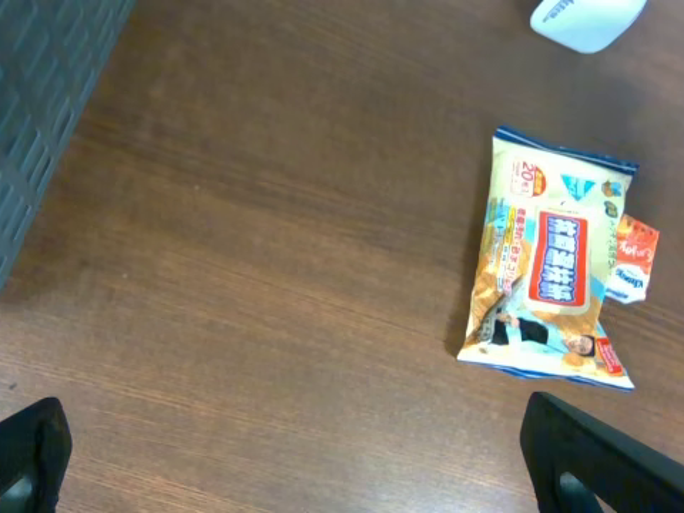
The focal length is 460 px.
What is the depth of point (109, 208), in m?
0.363
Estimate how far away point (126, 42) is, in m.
0.394
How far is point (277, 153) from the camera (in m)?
0.402
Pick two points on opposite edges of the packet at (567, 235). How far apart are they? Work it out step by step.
Physical size ≈ 20.8 cm
Endpoints: (544, 377), (581, 152)
Size in the image = √((581 - 544)² + (377 - 152)²) = 228 px
